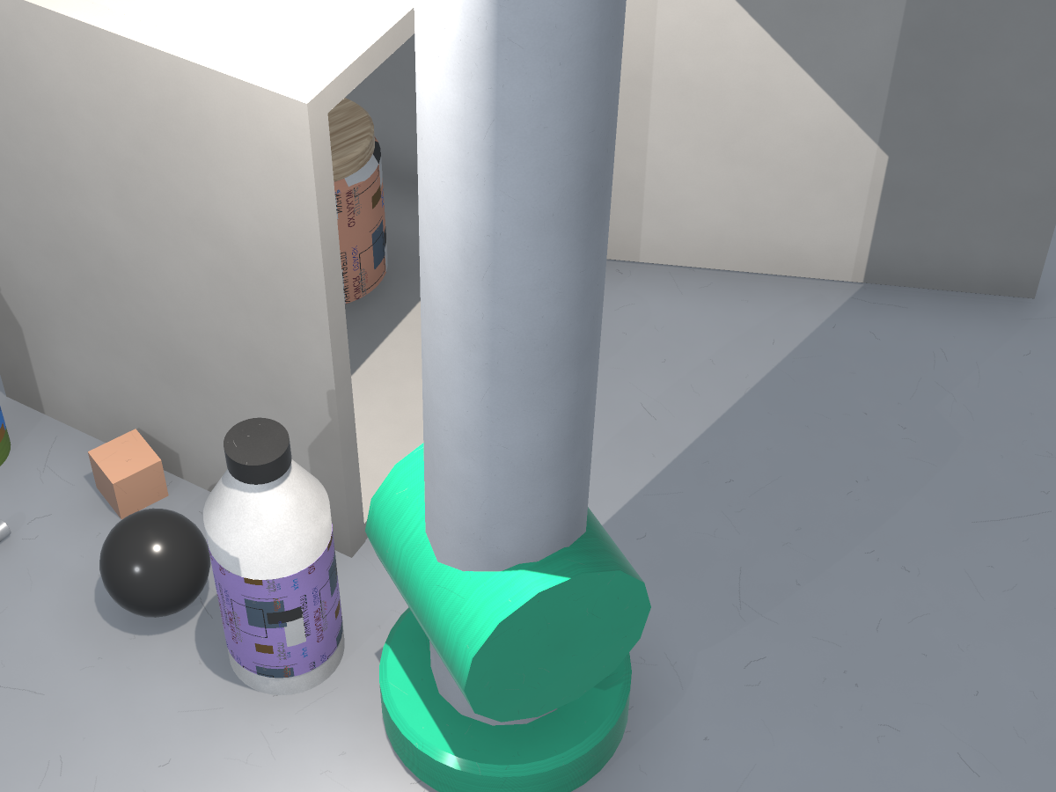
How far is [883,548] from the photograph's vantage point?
975 mm

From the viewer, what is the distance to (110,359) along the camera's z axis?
0.964m

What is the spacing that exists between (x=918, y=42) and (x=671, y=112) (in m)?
0.148

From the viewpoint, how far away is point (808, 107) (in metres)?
1.034

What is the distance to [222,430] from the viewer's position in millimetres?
952

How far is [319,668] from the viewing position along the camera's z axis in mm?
900

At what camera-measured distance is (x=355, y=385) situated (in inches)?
40.97

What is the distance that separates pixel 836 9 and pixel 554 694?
16.60 inches

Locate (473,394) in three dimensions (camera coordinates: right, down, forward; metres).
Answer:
(-0.022, -0.001, 0.696)

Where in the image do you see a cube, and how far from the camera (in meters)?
(128, 473), 0.969 meters

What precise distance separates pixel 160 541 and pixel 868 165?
469 millimetres

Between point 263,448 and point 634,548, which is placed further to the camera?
point 634,548

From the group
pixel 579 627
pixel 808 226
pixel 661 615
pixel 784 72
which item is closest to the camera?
pixel 579 627

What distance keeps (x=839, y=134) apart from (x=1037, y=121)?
11.2cm

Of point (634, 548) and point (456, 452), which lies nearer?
point (456, 452)

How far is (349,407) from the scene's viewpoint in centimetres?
89.6

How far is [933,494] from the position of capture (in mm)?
1003

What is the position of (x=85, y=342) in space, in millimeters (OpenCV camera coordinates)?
(-240, -29, 966)
